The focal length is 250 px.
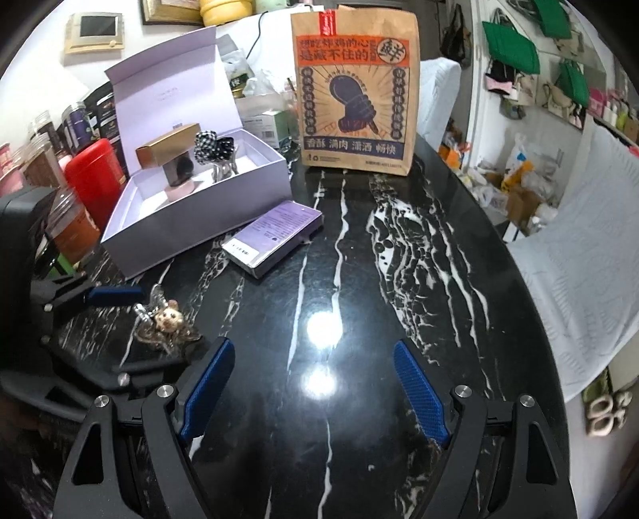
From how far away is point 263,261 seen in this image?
20.1 centimetres

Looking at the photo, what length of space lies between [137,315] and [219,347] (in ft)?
0.52

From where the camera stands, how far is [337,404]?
13.3 cm

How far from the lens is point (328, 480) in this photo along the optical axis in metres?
0.10

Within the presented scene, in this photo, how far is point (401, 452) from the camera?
0.11 meters

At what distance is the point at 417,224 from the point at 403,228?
1.7 cm

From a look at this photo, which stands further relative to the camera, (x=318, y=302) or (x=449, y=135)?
(x=449, y=135)

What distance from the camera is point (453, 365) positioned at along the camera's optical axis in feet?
0.45

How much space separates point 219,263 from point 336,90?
0.824 ft

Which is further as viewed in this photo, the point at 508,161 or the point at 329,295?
the point at 508,161

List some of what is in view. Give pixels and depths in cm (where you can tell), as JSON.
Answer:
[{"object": "purple box", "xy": [276, 236], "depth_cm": 21.8}, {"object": "red canister", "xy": [94, 175]}, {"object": "printed paper bag", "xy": [356, 92], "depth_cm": 24.1}, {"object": "lilac gift box", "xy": [199, 223], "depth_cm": 23.5}, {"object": "white-covered chair", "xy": [579, 280]}]

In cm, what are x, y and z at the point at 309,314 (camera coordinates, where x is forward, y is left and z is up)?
(17.8, 0.4, -3.1)

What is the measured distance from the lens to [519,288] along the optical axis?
16.8cm

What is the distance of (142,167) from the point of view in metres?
0.27

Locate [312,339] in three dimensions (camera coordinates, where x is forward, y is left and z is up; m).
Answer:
(0.165, 0.001, -0.046)

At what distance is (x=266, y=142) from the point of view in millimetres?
421

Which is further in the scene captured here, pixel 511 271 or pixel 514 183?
pixel 514 183

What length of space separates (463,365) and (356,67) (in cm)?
32.3
